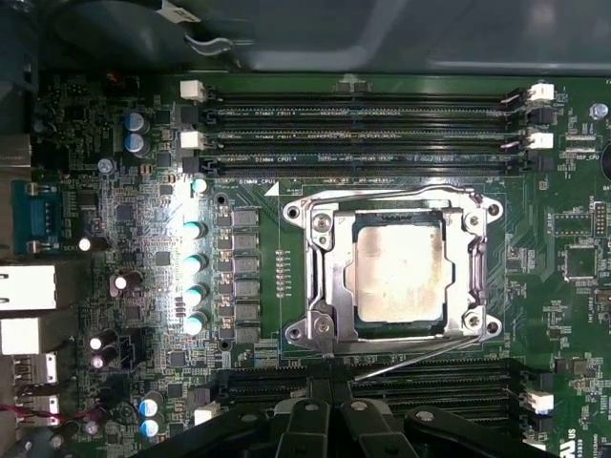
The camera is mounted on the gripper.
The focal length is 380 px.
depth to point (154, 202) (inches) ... 7
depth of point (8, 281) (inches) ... 5
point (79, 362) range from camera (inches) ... 7
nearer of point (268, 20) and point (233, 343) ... point (268, 20)
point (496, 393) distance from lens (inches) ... 7
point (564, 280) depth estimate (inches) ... 7
